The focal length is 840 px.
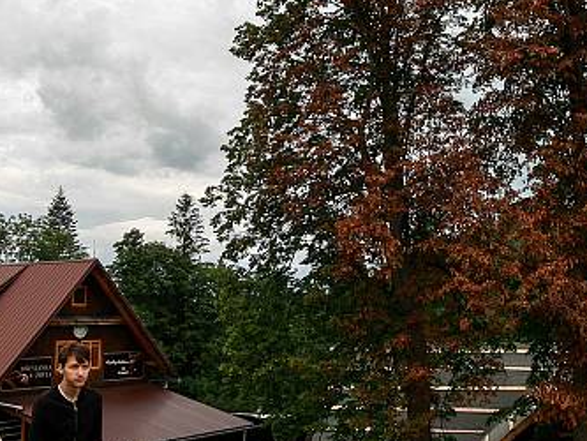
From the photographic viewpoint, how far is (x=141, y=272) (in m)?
52.8

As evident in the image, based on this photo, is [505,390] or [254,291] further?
[505,390]

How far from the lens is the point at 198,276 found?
176 ft

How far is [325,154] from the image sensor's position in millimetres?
19436

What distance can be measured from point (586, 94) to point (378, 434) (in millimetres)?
8936

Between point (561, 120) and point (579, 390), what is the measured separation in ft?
19.4

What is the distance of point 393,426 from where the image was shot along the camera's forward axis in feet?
62.9

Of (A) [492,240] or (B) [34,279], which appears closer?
(A) [492,240]

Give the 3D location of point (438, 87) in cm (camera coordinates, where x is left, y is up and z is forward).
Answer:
(-349, 321, 2003)

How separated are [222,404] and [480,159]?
29926 millimetres

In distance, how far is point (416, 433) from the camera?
19.4 meters

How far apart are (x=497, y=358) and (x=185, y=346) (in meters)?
34.6

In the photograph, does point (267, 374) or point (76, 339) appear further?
point (76, 339)

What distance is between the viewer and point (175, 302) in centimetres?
5359

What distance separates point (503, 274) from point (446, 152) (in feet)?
11.7

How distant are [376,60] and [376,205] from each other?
4.25 metres

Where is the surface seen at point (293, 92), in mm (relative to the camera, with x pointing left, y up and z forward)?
(-17, 3118, 20431)

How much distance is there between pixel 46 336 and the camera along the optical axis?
31.5 meters

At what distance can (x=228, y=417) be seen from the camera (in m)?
33.0

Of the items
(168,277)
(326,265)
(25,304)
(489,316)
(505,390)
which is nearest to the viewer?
(489,316)

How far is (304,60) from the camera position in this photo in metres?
20.3

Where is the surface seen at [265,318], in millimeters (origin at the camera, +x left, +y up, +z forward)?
(696, -2482, 21752)

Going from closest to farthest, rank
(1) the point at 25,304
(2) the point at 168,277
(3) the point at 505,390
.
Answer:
(3) the point at 505,390 < (1) the point at 25,304 < (2) the point at 168,277
